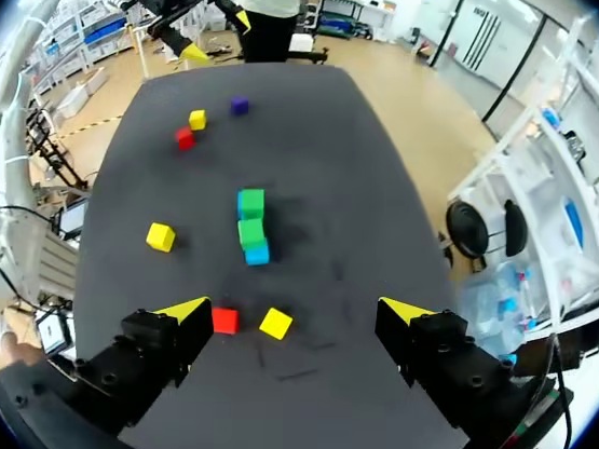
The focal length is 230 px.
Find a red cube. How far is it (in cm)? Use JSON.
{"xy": [225, 317], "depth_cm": 25.2}
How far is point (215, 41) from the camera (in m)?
2.252
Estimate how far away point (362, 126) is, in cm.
49.5
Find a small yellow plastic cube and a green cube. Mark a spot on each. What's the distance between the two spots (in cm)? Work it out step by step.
Small yellow plastic cube: pixel (199, 116), depth ≈ 40.5 cm
Green cube: pixel (250, 231), depth ≈ 27.8 cm
Difference across the image ≈ 27.6 cm
Depth difference = 40.5 - 27.8 = 12.7 cm
Distance = sqrt(difference across the image^2 + depth difference^2) = sqrt(27.6^2 + 12.7^2) = 30.4 cm
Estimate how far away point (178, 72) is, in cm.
54.0
